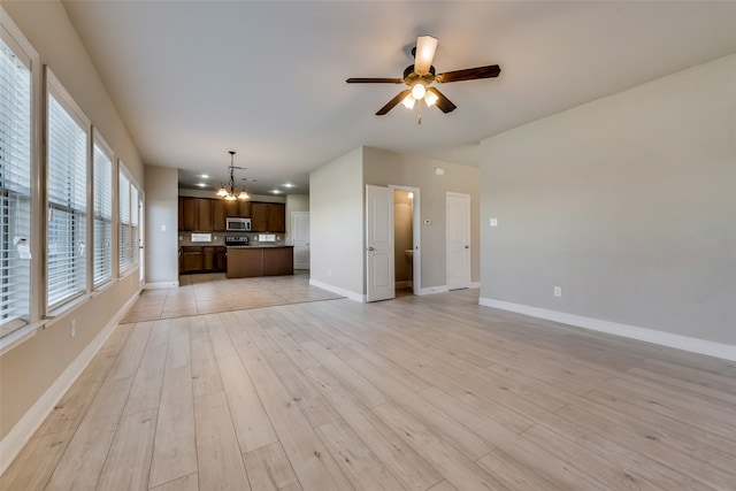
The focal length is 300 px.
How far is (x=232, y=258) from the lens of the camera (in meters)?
8.00

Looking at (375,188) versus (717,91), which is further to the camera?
(375,188)

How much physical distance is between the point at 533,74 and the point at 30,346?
425 centimetres

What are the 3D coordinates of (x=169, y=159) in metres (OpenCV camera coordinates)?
(-3.91, -1.70, 5.86)

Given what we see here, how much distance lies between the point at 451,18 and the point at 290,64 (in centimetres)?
143

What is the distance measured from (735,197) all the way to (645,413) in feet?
7.35

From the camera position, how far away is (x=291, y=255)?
8805 millimetres

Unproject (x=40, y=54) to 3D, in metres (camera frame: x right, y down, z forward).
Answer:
(-1.91, -1.11, 1.73)

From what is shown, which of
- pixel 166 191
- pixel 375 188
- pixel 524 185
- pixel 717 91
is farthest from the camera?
pixel 166 191

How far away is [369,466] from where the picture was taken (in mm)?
1377

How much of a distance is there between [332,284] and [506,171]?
3.69m

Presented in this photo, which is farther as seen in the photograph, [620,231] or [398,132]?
[398,132]

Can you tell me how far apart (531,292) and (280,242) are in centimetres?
868

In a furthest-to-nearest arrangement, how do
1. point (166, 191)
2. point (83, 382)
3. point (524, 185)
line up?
1. point (166, 191)
2. point (524, 185)
3. point (83, 382)

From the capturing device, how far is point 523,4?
2006 millimetres

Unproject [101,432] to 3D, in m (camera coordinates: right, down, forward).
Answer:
(-1.44, 1.02, 1.61)

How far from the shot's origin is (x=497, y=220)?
4.53 metres

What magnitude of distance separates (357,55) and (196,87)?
1.79 m

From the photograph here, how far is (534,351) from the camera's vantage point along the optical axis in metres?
2.77

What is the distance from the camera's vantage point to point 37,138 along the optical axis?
5.43 ft

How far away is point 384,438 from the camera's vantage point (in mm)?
1563

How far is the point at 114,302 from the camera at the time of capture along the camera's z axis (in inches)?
140

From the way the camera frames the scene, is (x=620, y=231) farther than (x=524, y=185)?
No
